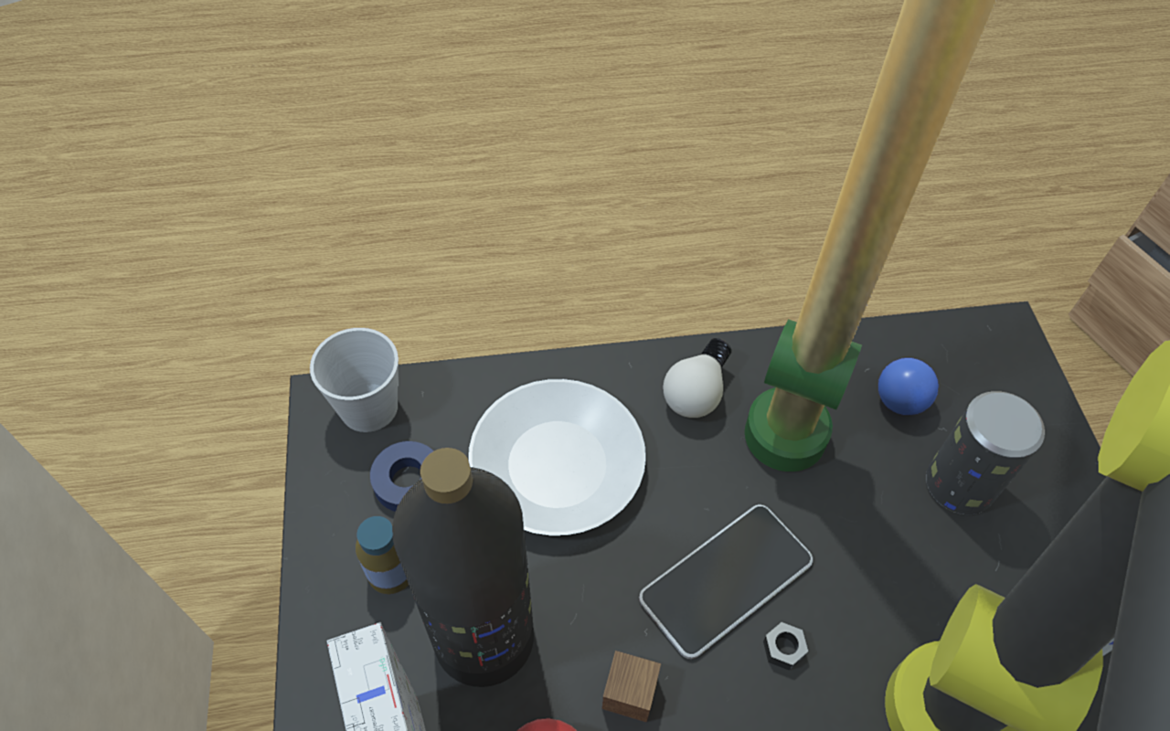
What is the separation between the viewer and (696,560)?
865mm

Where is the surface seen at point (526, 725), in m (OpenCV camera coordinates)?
(-0.046, 0.282, 0.743)

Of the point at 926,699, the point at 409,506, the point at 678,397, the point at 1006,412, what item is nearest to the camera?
the point at 409,506

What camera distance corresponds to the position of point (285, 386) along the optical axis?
6.207ft

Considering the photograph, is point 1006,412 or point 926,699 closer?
point 926,699

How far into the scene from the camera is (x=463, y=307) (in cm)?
200.9

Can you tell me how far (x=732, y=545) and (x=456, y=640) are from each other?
0.288 meters

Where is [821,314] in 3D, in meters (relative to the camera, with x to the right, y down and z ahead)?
(0.187, -0.040, 0.750)

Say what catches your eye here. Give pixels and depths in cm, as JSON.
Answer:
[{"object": "nut", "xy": [791, 636], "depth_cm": 82.5}, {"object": "plate", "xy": [561, 453], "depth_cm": 92.9}]

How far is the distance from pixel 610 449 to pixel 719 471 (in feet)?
0.358

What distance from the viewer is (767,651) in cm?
82.0

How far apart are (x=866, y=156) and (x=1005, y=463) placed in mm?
344

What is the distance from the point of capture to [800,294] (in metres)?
2.041

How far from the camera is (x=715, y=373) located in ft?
3.044

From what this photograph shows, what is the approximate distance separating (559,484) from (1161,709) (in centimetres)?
56.4

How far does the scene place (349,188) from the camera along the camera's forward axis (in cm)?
219.7

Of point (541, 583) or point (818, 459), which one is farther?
point (818, 459)

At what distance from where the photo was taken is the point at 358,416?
90.7 cm
